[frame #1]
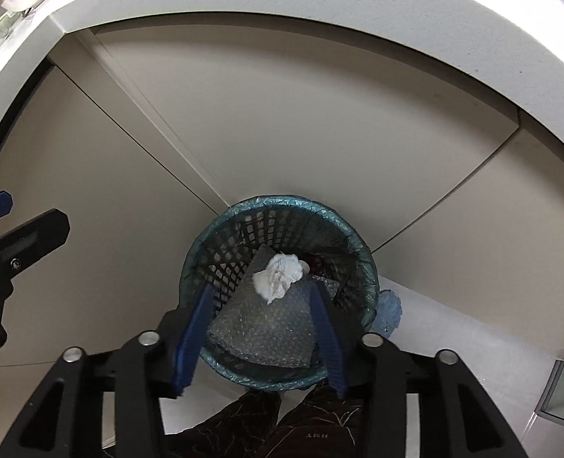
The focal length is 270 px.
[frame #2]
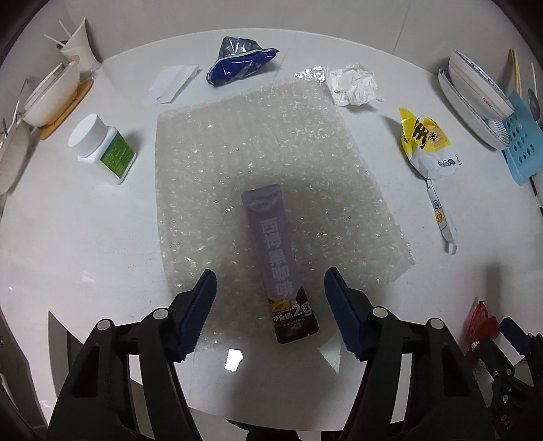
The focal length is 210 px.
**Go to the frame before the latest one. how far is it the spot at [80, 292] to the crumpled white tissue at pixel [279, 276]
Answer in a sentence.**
Taking depth into account, the spot at [80, 292] and the crumpled white tissue at pixel [279, 276] are 365 mm apart.

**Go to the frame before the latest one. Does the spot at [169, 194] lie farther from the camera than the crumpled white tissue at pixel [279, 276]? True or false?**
true

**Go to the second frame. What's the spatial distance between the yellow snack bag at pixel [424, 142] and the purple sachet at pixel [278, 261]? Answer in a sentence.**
Going straight from the yellow snack bag at pixel [424, 142] to the purple sachet at pixel [278, 261] covers 199 mm.

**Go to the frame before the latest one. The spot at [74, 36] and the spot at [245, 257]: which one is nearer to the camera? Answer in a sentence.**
Looking at the spot at [74, 36] and the spot at [245, 257], the camera sits closer to the spot at [74, 36].

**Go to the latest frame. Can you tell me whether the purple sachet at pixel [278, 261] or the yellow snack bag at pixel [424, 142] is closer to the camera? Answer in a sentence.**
Comparing how far the purple sachet at pixel [278, 261] and the yellow snack bag at pixel [424, 142] are from the camera, the nearer is the purple sachet.

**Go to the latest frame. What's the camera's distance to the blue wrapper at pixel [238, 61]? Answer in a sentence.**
The photo places the blue wrapper at pixel [238, 61] at a depth of 183 mm.

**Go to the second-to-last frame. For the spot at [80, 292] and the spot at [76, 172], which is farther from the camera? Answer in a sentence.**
For the spot at [80, 292] versus the spot at [76, 172], the deeper object is the spot at [80, 292].

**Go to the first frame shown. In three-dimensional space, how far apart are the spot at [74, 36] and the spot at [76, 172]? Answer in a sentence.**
The segment joining the spot at [74, 36] and the spot at [76, 172] has a length of 191 mm.

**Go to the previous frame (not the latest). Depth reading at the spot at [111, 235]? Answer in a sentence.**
Relative to the camera, the spot at [111, 235] sits at a depth of 401 mm.

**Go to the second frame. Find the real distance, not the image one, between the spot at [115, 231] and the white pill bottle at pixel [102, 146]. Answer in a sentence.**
The estimated distance from the white pill bottle at pixel [102, 146] to the spot at [115, 231] is 76 mm.

